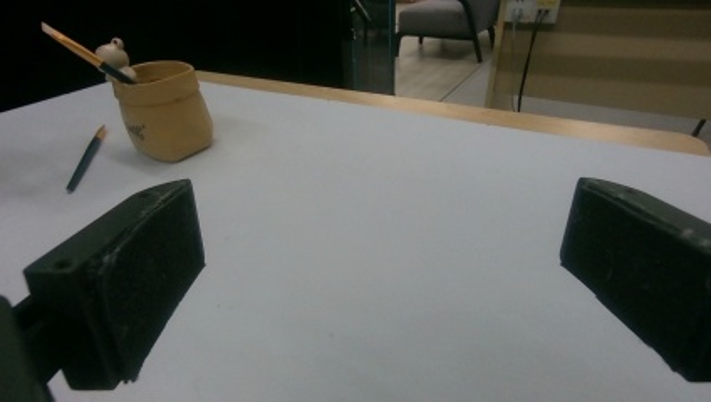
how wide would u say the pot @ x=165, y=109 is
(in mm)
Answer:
approximately 75 mm
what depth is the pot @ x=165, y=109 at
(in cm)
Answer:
approximately 32.3 cm
